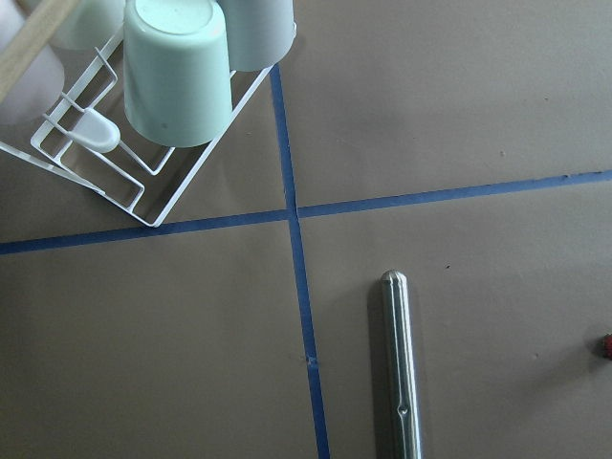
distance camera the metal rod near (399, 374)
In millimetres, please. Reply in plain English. The depth of the metal rod near (399, 374) is 382 mm.
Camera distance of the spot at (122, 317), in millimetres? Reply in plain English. The depth of the spot at (122, 317) is 389 mm.
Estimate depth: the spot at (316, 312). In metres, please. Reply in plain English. The z-distance from the camera to the spot at (316, 312) is 0.399 m.
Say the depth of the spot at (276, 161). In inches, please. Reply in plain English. From the viewpoint of this photo, the spot at (276, 161) is 16.1 in away.
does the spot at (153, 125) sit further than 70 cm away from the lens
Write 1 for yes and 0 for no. 0
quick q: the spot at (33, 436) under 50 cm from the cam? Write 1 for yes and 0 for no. 1
